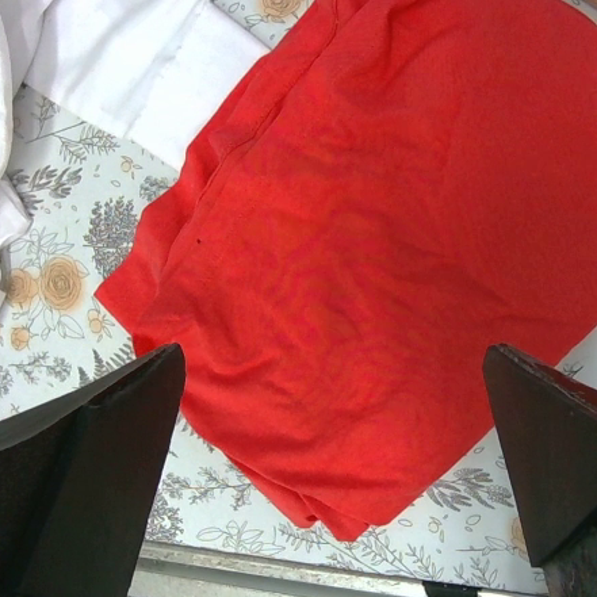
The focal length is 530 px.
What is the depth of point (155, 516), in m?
0.36
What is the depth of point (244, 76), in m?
0.33
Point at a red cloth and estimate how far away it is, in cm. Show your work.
Position in the image: (447, 173)
Opposite edges: (238, 465), (563, 6)
Apparent size = sqrt((563 - 238)^2 + (465 - 6)^2) = 562 px
Real size ≈ 29.8 cm
Depth = focal length * real size / apparent size = 530 * 29.8 / 562 = 28.1 cm
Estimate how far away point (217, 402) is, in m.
0.32
